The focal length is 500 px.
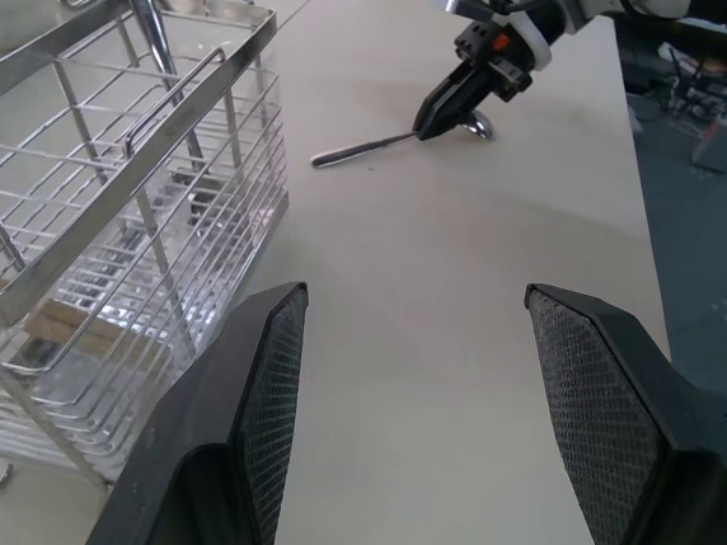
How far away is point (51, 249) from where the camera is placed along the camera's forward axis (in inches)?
5.24

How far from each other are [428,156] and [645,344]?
1.144ft

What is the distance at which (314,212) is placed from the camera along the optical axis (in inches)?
13.74

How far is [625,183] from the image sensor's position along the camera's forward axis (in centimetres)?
39.9

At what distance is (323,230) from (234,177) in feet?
0.361

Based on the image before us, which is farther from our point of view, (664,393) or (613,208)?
(613,208)

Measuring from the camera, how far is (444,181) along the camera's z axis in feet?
1.258

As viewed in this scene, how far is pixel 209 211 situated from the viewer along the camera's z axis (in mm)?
222

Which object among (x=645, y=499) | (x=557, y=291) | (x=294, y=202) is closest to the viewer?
(x=645, y=499)

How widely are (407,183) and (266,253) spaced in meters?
0.123

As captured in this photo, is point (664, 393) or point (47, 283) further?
point (47, 283)

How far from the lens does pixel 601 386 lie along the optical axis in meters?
0.072

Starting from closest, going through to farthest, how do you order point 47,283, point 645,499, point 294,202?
point 645,499 < point 47,283 < point 294,202

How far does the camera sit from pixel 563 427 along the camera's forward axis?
0.285 ft

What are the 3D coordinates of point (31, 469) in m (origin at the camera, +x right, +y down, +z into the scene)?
(-0.147, 0.087, 0.224)

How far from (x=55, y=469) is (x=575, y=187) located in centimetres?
37.5

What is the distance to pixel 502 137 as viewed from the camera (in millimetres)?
430

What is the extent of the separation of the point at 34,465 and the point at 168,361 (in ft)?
0.206

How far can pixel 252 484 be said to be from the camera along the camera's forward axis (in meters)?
0.065

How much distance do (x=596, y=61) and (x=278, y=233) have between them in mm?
431

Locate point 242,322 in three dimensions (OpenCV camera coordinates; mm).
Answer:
(-19, 8, 78)

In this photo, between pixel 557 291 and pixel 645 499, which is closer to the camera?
pixel 645 499

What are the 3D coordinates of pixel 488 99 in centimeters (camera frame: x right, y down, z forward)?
(11.9, -16.4, 46.9)
